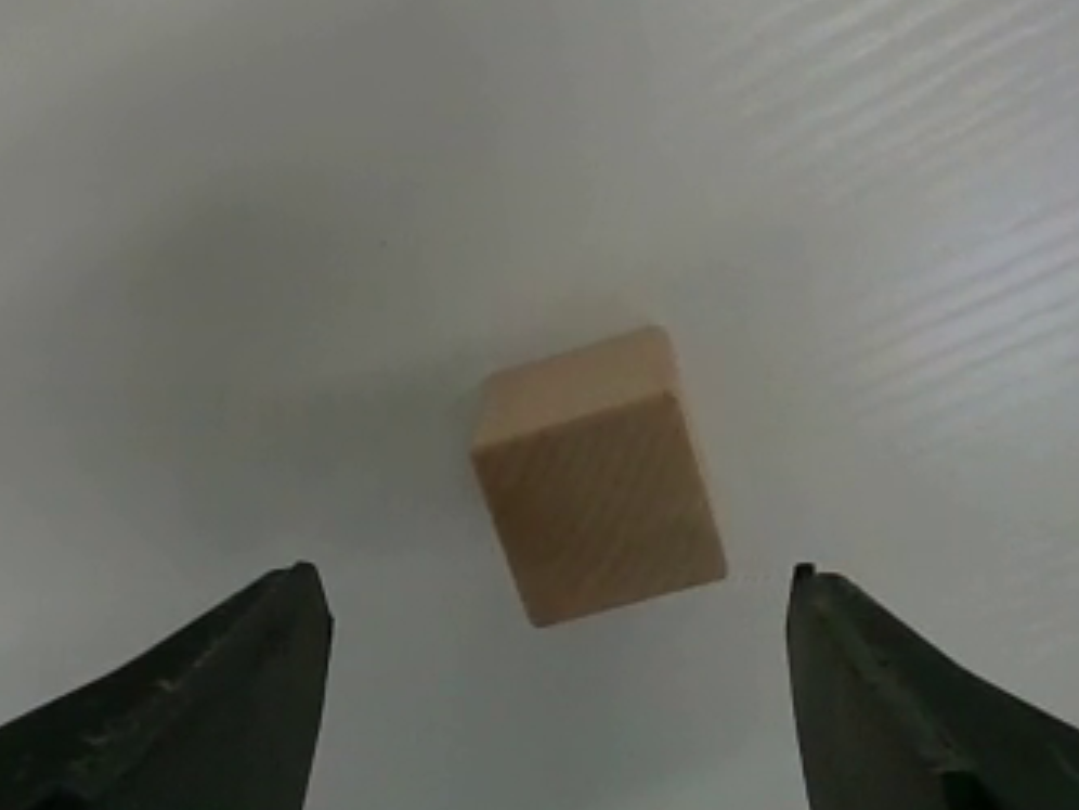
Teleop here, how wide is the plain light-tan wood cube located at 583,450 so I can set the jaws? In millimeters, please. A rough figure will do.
29 millimetres
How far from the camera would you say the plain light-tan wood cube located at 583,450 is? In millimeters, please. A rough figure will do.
174 millimetres
